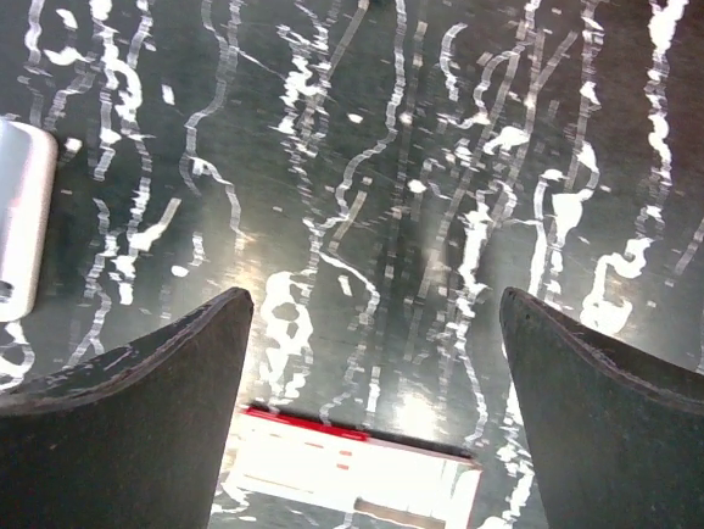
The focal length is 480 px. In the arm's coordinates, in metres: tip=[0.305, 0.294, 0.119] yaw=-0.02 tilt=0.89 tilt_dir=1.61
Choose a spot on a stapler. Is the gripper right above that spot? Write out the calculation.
Stapler: pixel (21, 151)
Going straight down, the gripper lands at: (395, 280)
Error right in the image ≈ -0.193 m
Error up in the image ≈ 0.069 m
Image right, in the arm's axes = (cos(yaw), sin(yaw)) = (cos(-0.02), sin(-0.02)) = (1.000, -0.020)
Image up, in the arm's axes = (-sin(yaw), cos(yaw)) = (0.020, 1.000)
Move = error right × image right + error up × image up = -0.193 × (1.000, -0.020) + 0.069 × (0.020, 1.000) = (-0.192, 0.073) m
Goal = tip + move = (0.305, 0.294) + (-0.192, 0.073) = (0.113, 0.367) m
Distance to move = √((-0.192)² + 0.073²) = 0.205 m
Lined up (within 0.02 m)? 0.205 ≥ 0.02, so no
